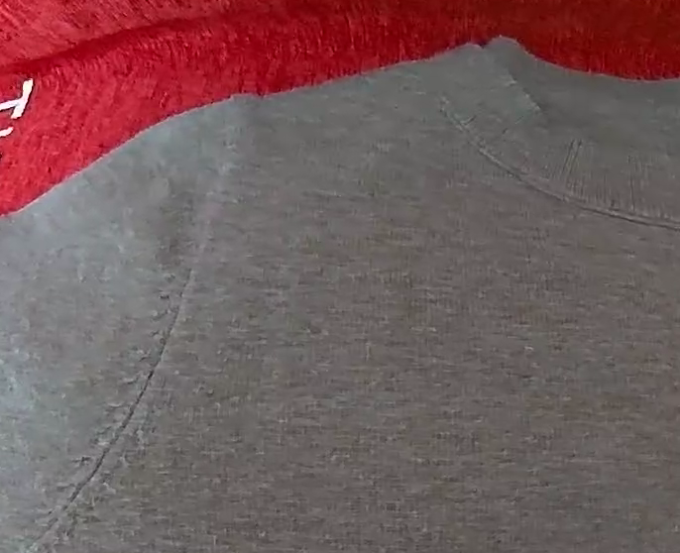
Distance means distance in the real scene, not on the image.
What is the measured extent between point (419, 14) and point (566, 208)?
0.328 ft

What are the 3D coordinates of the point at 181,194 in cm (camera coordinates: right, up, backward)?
(-5.3, 2.9, -20.4)

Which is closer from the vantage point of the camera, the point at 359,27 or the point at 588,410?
the point at 588,410

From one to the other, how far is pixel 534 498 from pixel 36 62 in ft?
0.884

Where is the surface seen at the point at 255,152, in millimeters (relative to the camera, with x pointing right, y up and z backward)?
(-29, 43, -207)

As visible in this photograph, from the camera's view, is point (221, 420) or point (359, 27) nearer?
point (221, 420)

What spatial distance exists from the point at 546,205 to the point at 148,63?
168 mm

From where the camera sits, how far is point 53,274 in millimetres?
199

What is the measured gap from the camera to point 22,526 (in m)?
0.157

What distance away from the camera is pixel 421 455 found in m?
0.158

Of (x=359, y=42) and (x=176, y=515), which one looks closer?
(x=176, y=515)

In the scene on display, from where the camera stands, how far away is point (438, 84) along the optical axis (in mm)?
211

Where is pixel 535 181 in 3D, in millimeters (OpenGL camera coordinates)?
(63, 33, -192)

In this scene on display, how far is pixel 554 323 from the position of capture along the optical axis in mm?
172

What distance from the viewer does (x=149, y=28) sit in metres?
0.237

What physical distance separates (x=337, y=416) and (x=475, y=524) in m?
0.048

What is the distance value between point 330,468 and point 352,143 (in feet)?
0.351

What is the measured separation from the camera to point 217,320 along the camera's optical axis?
18.2cm

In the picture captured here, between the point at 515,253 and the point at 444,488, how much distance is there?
0.245 feet

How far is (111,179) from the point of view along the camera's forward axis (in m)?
0.211

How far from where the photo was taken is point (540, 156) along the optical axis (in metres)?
0.196
